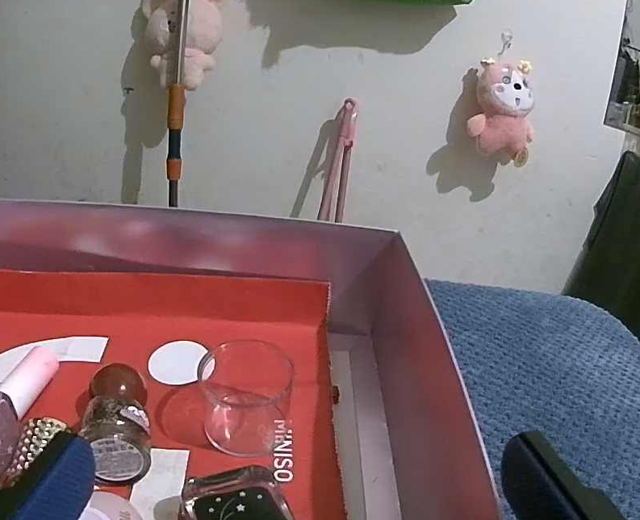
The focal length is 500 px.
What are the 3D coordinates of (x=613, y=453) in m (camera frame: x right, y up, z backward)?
(0.161, -0.101, -0.219)

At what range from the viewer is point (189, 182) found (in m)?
1.206

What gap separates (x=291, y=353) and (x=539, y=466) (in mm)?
178

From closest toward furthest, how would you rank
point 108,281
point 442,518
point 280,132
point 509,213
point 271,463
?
point 442,518 → point 271,463 → point 108,281 → point 280,132 → point 509,213

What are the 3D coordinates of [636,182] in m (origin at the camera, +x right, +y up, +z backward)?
(0.837, 0.218, -1.108)

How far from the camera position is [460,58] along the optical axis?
3.567ft

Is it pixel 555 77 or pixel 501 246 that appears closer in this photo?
pixel 555 77

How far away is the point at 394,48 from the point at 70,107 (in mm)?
811

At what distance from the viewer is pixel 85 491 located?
92 mm

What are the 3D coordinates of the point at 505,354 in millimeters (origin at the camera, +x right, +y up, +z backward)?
(119, -59, -296)

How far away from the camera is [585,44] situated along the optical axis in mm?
1060

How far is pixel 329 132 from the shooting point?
1.163 meters

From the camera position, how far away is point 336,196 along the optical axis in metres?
1.207

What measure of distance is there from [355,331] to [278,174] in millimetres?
966

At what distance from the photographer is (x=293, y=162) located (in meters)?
1.193

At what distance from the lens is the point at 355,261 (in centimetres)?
26.6

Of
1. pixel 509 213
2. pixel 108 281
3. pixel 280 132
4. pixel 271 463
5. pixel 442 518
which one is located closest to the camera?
pixel 442 518

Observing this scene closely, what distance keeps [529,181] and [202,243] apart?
45.75 inches

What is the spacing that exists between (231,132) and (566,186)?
2.932 ft

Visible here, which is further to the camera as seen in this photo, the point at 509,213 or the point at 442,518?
the point at 509,213

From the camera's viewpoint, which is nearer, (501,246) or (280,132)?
(280,132)

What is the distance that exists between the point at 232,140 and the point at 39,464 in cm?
114.2

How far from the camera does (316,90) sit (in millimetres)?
1118
